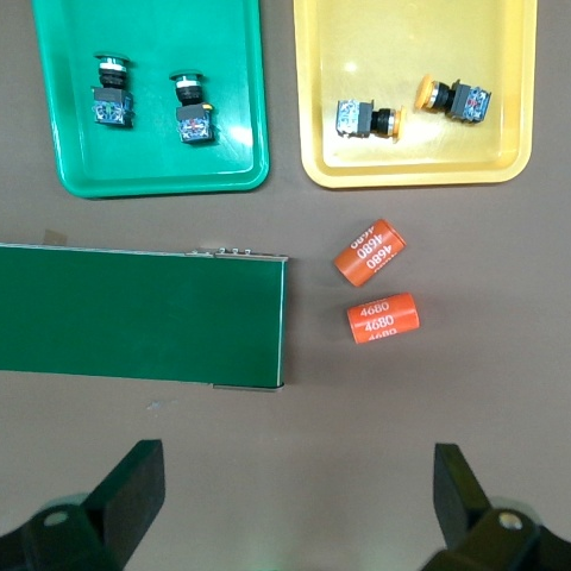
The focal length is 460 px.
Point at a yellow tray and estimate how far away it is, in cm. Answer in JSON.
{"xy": [414, 168], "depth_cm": 55.3}
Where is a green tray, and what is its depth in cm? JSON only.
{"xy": [154, 168], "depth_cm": 56.3}
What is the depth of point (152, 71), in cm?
54.4
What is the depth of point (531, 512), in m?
0.640
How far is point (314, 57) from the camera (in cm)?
52.9
